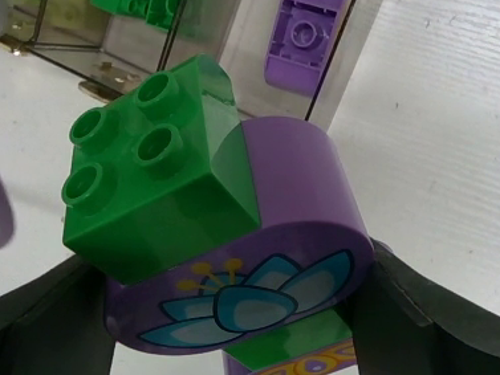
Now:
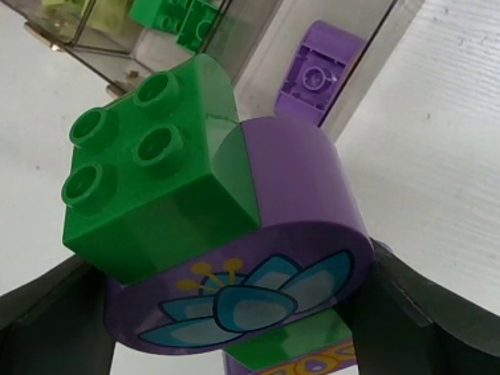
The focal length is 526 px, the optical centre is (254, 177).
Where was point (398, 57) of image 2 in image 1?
[362, 43]
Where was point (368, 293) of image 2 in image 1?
on the gripper
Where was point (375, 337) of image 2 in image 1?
on the gripper
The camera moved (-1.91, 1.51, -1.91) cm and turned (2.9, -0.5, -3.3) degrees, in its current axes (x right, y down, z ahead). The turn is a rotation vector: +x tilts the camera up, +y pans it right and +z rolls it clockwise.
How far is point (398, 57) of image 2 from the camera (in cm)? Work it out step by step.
Same point in image 1: (362, 43)
Lens distortion: small
Corrected for the turn = (362, 43) rotated by (-2.9, 0.5, 3.3) degrees = (372, 77)
Disparity in x = 372 − 398 = -26 px
Pixels from centre = 372 − 254 = 118 px
Depth = (focal length × move right − pixels from centre × move ahead) ÷ disparity = (526 × (-1.91) − 118 × (-1.91)) ÷ (-26) = (-1004.66 − (-225.38)) ÷ (-26) = -779.28 ÷ (-26) = 30.0 cm
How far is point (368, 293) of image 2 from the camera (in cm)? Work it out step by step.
Same point in image 1: it moves with the camera, so can't triangulate
Estimated depth ≈ 11.9 cm
